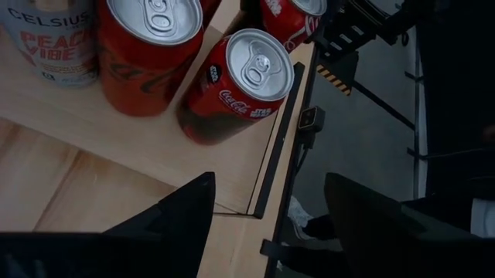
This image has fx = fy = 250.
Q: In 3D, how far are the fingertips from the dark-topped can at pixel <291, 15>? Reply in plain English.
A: The fingertips are 14.1 cm from the dark-topped can at pixel <291, 15>.
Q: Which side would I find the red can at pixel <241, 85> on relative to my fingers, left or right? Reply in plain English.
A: Hmm, left.
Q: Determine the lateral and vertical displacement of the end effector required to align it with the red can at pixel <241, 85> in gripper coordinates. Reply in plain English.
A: Aligning the claw with the red can at pixel <241, 85> in the gripper frame takes 1.5 cm left and 3.4 cm up.
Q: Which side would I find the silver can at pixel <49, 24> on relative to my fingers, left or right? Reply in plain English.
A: From what I can see, left.
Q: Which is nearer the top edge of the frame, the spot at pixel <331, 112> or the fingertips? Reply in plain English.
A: The spot at pixel <331, 112> is closer to the top edge than the fingertips.
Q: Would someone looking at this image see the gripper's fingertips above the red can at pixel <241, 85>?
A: No.
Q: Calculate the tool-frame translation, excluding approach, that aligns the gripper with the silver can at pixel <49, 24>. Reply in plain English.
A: In the tool frame, pointing the fingers straight at the silver can at pixel <49, 24> calls for a shift of 12.2 cm left and 7.0 cm up.
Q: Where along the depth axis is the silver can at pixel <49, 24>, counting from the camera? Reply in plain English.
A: I'd estimate 13.8 cm.
